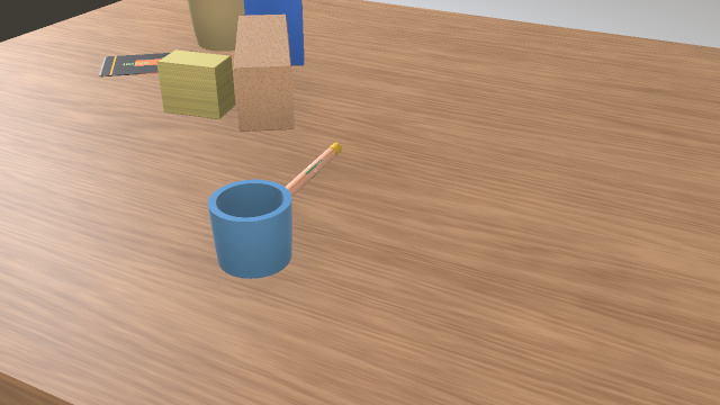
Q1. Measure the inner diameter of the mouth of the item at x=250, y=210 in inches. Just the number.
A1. 1.5

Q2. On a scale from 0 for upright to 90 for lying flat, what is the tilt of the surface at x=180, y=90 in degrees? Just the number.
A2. 0

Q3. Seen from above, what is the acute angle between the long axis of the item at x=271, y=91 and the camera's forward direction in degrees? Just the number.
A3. 7

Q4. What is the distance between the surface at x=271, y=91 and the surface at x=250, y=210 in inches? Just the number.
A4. 6.0

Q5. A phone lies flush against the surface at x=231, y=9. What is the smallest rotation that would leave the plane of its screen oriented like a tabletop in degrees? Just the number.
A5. 87

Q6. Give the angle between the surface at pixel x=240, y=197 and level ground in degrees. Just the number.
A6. 89

